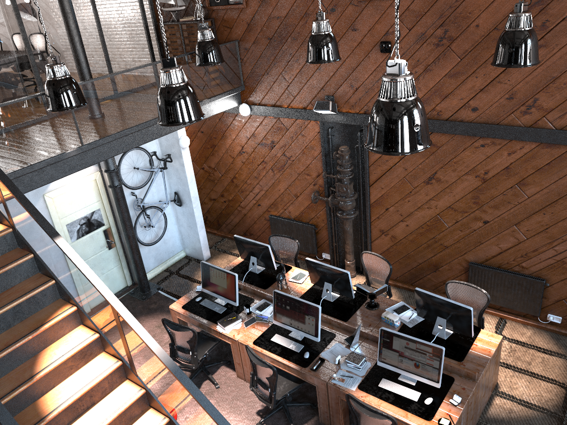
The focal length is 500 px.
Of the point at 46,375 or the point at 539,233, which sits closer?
the point at 46,375

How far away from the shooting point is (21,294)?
4.64m

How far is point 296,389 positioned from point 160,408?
180 centimetres

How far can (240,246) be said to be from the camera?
25.4ft

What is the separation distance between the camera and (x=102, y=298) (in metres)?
4.38

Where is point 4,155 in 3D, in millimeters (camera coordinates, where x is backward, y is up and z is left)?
(-5486, 632, 3081)

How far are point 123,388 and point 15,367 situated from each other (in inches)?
37.6

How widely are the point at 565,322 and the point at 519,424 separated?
187 centimetres

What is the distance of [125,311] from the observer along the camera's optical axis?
14.0 feet

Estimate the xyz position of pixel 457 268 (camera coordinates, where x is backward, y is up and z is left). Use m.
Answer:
(-7.48, -0.84, -2.62)

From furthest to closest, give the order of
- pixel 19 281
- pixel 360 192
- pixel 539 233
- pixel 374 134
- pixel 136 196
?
pixel 136 196
pixel 360 192
pixel 539 233
pixel 19 281
pixel 374 134

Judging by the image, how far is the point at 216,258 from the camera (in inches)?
382

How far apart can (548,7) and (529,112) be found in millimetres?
1171

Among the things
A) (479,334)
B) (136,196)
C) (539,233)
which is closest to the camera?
(479,334)

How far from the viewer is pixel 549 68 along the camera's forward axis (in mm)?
5649

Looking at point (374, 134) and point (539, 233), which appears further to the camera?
point (539, 233)

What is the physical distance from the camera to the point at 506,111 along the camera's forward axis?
6.12m

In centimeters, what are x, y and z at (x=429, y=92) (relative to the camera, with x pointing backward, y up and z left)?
(-659, 160, -193)

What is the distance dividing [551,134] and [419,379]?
3259 mm

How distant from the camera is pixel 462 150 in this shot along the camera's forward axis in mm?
6658

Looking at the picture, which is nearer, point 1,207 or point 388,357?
point 1,207

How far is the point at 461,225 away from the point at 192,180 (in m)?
4.65

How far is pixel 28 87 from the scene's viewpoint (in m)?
7.40
